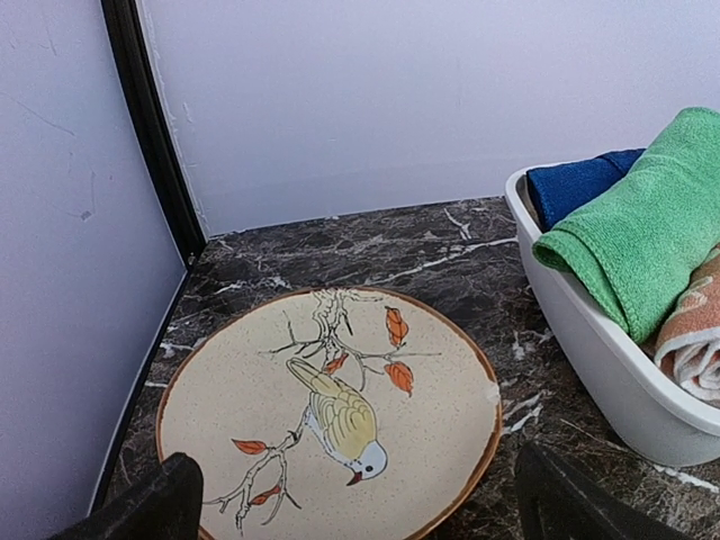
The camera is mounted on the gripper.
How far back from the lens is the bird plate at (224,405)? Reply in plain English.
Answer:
That's 0.227 meters.
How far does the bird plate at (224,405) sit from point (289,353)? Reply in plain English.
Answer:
They're about 0.059 meters apart.
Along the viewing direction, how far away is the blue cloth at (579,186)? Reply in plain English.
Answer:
Its depth is about 0.231 meters.
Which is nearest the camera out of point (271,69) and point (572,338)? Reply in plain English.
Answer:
Looks like point (572,338).
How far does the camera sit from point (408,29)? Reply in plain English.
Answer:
It's roughly 0.357 meters from the lens.
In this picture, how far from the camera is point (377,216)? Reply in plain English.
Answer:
0.431 meters.
